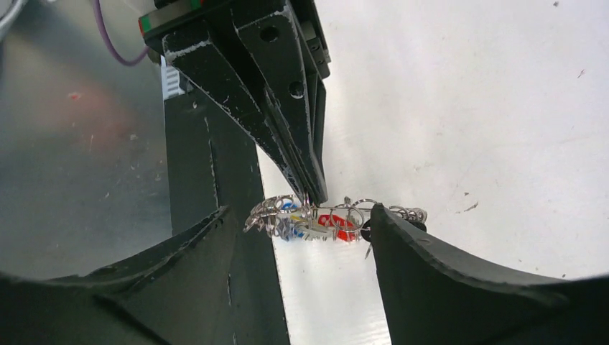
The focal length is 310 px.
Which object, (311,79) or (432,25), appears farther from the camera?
(432,25)

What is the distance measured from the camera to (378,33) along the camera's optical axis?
424 millimetres

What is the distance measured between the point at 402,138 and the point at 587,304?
1.160ft

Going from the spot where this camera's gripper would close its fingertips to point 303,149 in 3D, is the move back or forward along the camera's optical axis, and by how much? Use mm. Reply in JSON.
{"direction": "forward", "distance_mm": 21}

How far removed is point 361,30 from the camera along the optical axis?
0.430 meters

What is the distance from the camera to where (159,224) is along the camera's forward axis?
399 mm

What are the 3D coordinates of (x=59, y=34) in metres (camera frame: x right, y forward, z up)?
(-0.424, 0.530, 0.242)

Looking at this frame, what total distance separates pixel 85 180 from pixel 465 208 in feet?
1.644

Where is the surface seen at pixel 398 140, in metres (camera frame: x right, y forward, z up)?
(0.114, 0.377, 0.042)

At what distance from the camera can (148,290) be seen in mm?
65

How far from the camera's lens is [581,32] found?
1.233 ft

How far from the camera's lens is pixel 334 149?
1.271 feet

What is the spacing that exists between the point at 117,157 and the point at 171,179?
0.319 feet

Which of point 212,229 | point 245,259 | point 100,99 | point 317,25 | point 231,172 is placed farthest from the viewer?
point 100,99

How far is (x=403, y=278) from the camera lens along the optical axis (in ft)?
0.324

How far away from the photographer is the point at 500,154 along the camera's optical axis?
0.351 metres

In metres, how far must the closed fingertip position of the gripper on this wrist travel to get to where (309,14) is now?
0.103

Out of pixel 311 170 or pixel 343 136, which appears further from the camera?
pixel 343 136

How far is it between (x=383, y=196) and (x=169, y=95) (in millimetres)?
335

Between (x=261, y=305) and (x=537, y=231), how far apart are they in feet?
1.009

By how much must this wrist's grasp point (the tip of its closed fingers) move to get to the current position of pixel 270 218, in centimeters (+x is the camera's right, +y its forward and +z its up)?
(-2.4, 7.4, -1.3)

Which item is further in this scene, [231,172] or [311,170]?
[231,172]

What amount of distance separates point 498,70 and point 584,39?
105mm

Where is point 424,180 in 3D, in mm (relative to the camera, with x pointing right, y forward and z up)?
(138, 358, -6)

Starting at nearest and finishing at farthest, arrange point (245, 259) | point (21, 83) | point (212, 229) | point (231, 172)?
1. point (212, 229)
2. point (245, 259)
3. point (231, 172)
4. point (21, 83)

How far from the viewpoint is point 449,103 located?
0.379 metres

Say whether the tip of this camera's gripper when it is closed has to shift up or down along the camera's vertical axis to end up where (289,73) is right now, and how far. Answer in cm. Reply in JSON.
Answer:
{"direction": "up", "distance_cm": 6.4}
